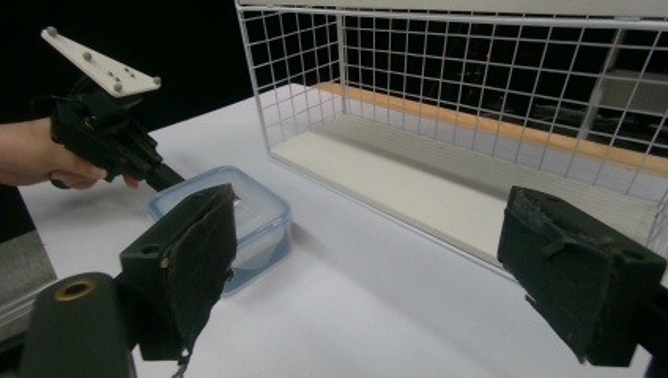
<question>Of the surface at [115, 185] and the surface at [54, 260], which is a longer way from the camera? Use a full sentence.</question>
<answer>Out of the surface at [115, 185] and the surface at [54, 260], the one further from the camera is the surface at [115, 185].</answer>
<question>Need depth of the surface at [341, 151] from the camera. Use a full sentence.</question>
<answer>The distance between the lens and the surface at [341, 151] is 44cm.</answer>
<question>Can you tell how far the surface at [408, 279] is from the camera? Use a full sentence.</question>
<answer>The range from the camera to the surface at [408, 279] is 28cm.</answer>
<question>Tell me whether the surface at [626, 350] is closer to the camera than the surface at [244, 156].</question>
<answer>yep</answer>
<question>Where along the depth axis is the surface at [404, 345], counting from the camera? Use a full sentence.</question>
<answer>The distance from the camera to the surface at [404, 345] is 23cm.</answer>
